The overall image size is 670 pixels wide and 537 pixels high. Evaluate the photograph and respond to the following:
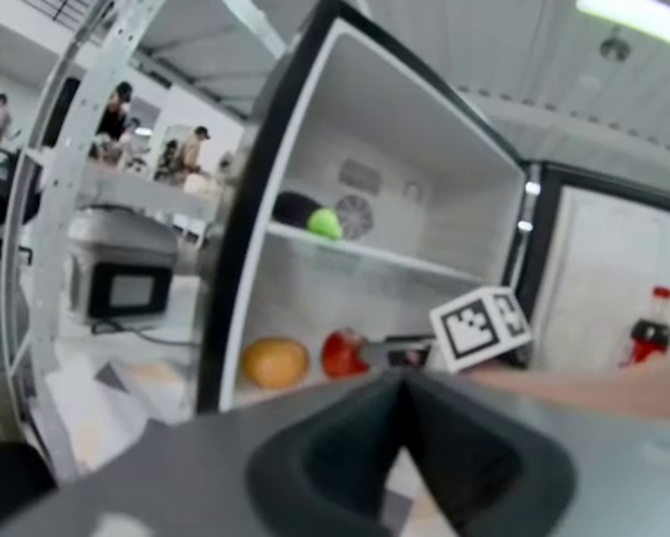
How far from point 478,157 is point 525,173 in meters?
0.095

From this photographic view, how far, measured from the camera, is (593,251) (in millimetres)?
290

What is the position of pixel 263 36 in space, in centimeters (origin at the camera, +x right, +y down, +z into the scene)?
(-18.9, -51.0, 49.5)

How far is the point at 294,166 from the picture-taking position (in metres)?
0.410

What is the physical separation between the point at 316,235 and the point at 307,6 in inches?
44.74

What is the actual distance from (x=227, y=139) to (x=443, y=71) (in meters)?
3.331

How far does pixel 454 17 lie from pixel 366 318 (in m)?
2.322

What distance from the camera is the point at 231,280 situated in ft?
0.708

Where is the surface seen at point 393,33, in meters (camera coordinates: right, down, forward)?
(0.417, -2.078, 1.846)

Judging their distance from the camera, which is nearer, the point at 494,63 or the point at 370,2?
the point at 370,2

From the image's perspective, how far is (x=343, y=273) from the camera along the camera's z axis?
49.8 centimetres

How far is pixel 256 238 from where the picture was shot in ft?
0.710

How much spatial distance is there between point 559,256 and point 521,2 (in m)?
2.068

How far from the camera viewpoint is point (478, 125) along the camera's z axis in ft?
0.963

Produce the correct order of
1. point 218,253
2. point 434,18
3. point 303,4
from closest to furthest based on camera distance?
point 218,253 → point 303,4 → point 434,18

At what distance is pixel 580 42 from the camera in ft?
3.351

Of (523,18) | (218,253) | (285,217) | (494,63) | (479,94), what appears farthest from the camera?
(479,94)

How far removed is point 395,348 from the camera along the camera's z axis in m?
0.312

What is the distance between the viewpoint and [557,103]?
1.760 m

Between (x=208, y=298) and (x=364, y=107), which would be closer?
(x=208, y=298)

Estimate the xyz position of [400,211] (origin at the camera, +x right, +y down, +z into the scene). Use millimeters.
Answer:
(129, -113, 519)

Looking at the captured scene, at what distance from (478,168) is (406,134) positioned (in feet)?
0.466

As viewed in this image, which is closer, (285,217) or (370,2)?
(285,217)
